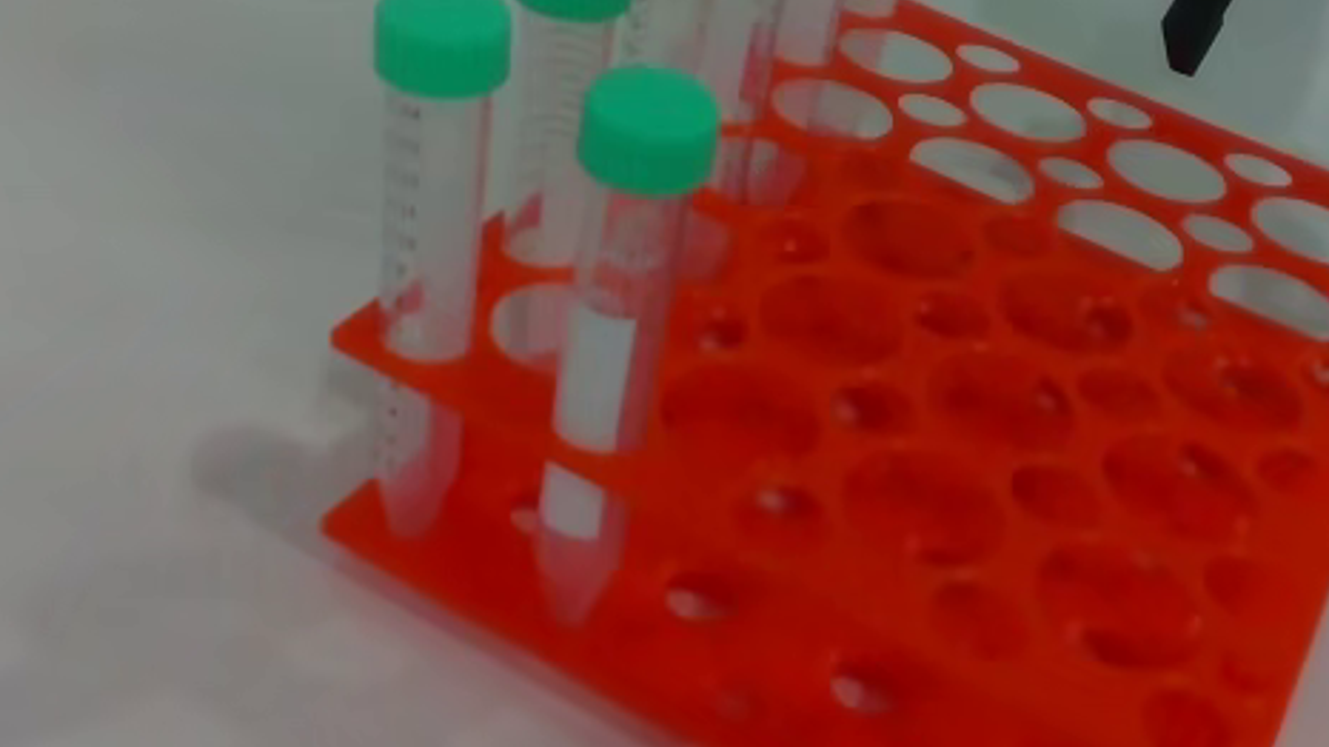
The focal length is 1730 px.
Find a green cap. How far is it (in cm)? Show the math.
Location: (648, 121)
Opposite edges: (584, 122), (716, 141)
Apparent size = sqrt((716 - 584)^2 + (141 - 122)^2) = 133 px
Real size ≈ 2.0 cm
Distance from the camera = focal length * real size / apparent size = 1730 * 2.0 / 133 = 26.0 cm
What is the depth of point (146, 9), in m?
0.468
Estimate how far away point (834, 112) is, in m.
0.416
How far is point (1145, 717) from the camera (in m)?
0.280
